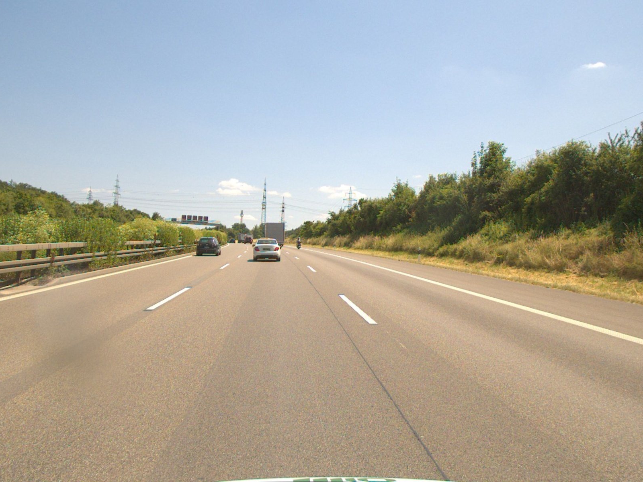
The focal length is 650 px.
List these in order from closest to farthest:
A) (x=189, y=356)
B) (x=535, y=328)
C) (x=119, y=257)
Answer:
(x=189, y=356), (x=535, y=328), (x=119, y=257)

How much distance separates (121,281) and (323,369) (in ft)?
51.0

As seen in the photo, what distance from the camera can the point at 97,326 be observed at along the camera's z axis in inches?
433

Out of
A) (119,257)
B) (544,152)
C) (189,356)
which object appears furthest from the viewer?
(544,152)

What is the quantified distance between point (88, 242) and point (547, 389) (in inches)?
861

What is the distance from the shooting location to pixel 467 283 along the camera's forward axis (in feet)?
76.2

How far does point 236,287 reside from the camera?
781 inches

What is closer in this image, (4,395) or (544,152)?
(4,395)

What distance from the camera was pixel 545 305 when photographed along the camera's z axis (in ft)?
50.8

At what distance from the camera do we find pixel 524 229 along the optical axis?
3895 cm

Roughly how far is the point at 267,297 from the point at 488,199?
36.4m

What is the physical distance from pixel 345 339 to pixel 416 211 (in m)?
62.6

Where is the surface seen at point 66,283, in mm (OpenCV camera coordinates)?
(-8304, 1313, 21039)

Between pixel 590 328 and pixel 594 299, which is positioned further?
pixel 594 299

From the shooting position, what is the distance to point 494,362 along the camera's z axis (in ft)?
26.8

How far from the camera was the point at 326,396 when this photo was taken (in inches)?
247

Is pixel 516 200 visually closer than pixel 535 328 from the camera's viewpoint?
No

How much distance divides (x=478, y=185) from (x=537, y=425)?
47112mm

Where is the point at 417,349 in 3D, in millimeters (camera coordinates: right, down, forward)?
(1338, 1444, 9092)

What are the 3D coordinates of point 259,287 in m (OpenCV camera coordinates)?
(-1.90, 1.37, 19.97)

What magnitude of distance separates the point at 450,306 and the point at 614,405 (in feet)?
29.0

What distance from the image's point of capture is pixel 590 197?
32746 mm

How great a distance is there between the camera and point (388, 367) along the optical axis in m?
7.80
